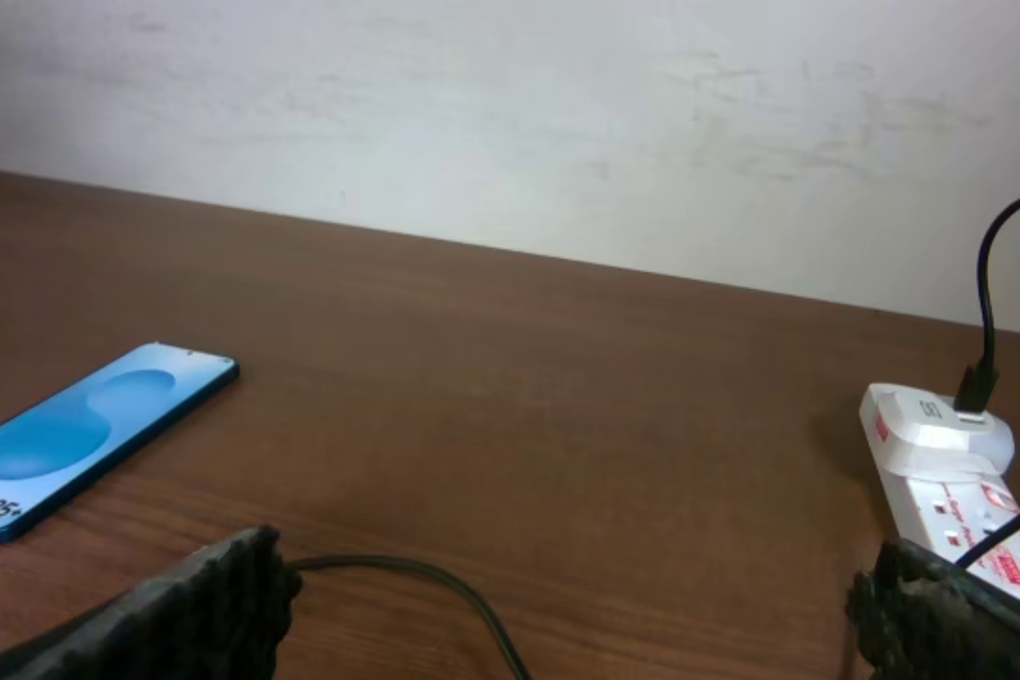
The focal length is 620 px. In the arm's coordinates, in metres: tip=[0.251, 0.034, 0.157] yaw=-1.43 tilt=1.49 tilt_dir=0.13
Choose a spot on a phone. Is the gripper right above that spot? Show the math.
Phone: at (61, 444)
Going straight down, the gripper lands: below the image
Error right in the image ~ -0.266 m
Error up in the image ~ 0.187 m
Image right, in the arm's axes = (cos(yaw), sin(yaw)) = (cos(-1.43), sin(-1.43)) = (0.140, -0.990)
Image up, in the arm's axes = (-sin(yaw), cos(yaw)) = (0.990, 0.140)
Move = error right * image right + error up * image up = -0.266 * (0.140, -0.990) + 0.187 * (0.990, 0.140) = (0.148, 0.290) m
Target = tip + move = (0.251, 0.034) + (0.148, 0.290) = (0.399, 0.324) m
Length of the move = sqrt(0.148**2 + 0.290**2) = 0.326 m
Lined up (within 0.02 m)? 0.326 >= 0.02, so no
